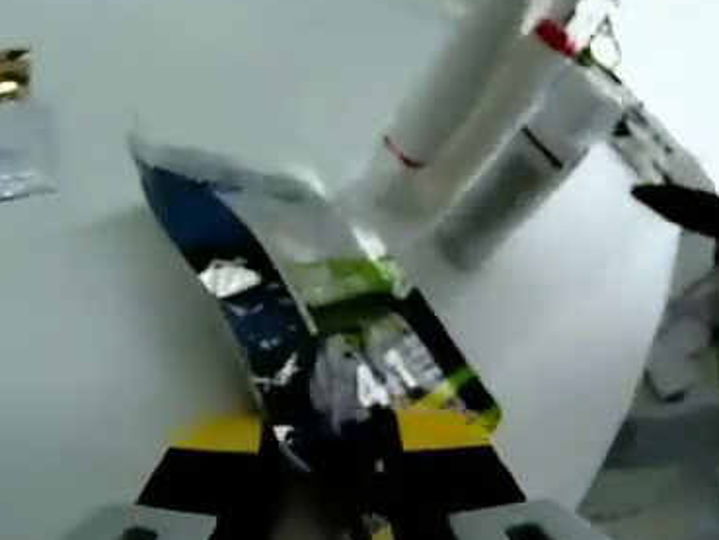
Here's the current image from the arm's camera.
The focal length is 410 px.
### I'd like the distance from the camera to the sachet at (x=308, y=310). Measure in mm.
133

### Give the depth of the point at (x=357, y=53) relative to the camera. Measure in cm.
35.4

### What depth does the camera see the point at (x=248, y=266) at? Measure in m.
0.127

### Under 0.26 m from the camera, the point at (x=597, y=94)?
yes

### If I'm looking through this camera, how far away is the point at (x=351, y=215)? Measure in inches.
8.0

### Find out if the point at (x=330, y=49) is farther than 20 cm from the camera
yes

